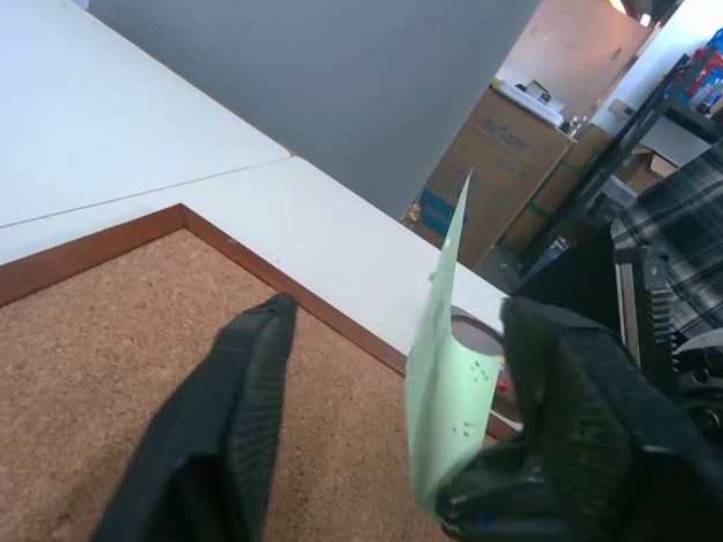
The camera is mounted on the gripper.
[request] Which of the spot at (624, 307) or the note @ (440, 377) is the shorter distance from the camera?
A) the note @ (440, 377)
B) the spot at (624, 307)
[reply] A
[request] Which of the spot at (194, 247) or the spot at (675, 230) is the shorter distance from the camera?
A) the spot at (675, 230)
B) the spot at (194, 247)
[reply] B
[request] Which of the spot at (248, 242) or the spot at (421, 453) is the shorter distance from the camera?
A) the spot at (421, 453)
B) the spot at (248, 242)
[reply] A
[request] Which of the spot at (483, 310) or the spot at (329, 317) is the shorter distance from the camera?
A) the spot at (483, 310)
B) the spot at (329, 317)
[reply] B
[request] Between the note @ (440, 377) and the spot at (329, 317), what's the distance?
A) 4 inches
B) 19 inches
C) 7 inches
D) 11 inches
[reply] C
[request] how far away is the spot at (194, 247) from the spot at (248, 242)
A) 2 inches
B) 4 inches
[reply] A
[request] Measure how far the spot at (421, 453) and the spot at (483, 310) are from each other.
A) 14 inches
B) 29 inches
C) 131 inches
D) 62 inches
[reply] A
